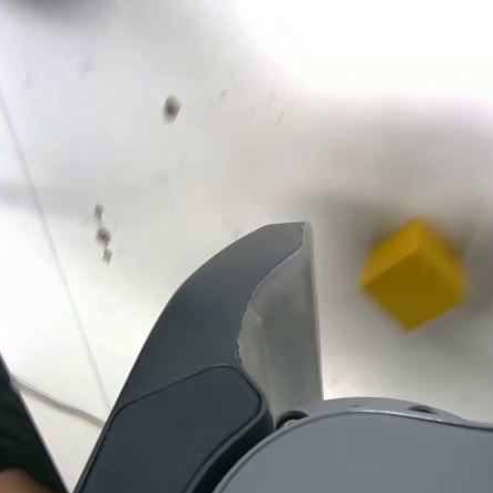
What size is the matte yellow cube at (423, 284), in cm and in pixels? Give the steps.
Actual size ≈ 5.3 cm
Edges: (381, 242), (448, 308)
Size in pixels = √((448 − 381)² + (308 − 242)²) = 94 px
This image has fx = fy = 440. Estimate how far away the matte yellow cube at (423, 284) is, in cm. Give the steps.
Distance = focal length × actual size ÷ size in pixels = 440 × 5.3 ÷ 94 = 24.8 cm
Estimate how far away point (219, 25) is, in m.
0.22
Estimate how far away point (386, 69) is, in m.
0.21
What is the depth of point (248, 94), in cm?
23.2
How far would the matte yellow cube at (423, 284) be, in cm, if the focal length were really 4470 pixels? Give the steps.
Distance = focal length × actual size ÷ size in pixels = 4470 × 5.3 ÷ 94 = 252.0 cm
